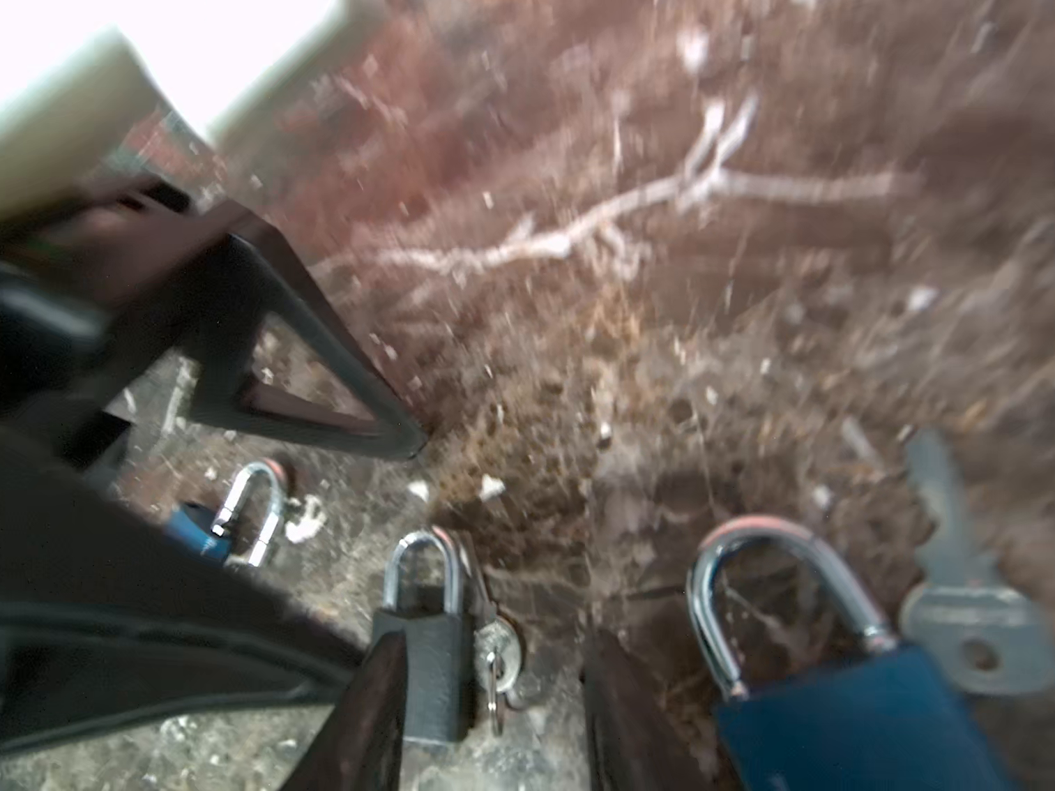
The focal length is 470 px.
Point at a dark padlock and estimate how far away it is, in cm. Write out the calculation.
Pixel: (869, 722)
Edges: (726, 746), (897, 637)
Size in pixels = sqrt((897 - 726)^2 + (746 - 637)^2) = 203 px
True size: about 3.5 cm
Distance from the camera = focal length * true size / size in pixels = 470 * 3.5 / 203 = 8.1 cm
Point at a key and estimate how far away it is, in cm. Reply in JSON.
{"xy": [977, 623], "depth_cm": 8.2}
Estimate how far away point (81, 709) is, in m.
0.08
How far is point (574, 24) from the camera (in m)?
0.18
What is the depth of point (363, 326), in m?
0.20
